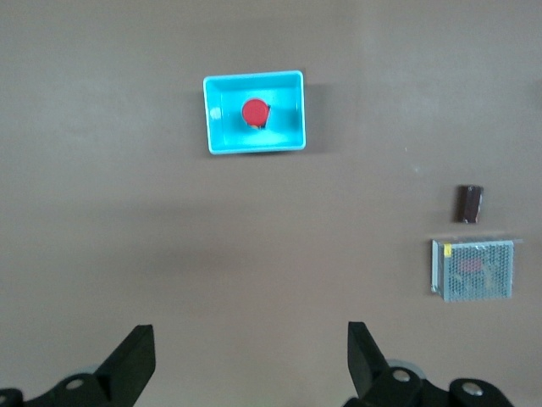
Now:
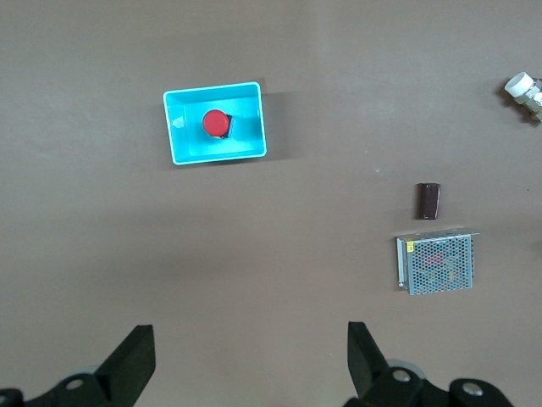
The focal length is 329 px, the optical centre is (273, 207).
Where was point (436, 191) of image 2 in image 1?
[478, 194]
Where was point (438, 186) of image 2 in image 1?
[480, 189]
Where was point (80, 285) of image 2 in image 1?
[107, 270]
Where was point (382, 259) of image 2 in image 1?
[416, 262]
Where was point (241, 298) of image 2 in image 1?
[268, 293]
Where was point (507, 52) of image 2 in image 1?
out of view
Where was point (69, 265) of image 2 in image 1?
[97, 250]
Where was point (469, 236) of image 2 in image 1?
[511, 243]
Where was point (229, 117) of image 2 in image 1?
[268, 107]
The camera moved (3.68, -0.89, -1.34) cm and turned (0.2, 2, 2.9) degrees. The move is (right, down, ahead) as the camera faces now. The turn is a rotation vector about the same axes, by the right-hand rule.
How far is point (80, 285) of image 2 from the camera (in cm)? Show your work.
Match in image 1: (107, 270)
Lens distortion: small
With the camera's turn undone = (107, 270) rotated by (-0.2, -2, -2.9) degrees = (96, 281)
Disparity in x = 96 - 80 = 16 px
Pixels from centre = 96 - 273 = -177 px
Depth = (focal length * move right - pixels from centre * move ahead) / disparity = (329 * 3.68 - (-177) * (-1.34)) / 16 = (1210.72 - 237.18) / 16 = 973.54 / 16 = 60.8 cm
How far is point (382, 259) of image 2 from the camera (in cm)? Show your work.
Match in image 1: (416, 262)
Lens distortion: small
With the camera's turn undone = (416, 262) rotated by (-0.2, -2, -2.9) degrees = (405, 255)
Disparity in x = 405 - 382 = 23 px
Pixels from centre = 405 - 273 = 132 px
Depth = (focal length * move right - pixels from centre * move ahead) / disparity = (329 * 3.68 - 132 * (-1.34)) / 23 = (1210.72 - (-176.88)) / 23 = 1387.6 / 23 = 60.3 cm
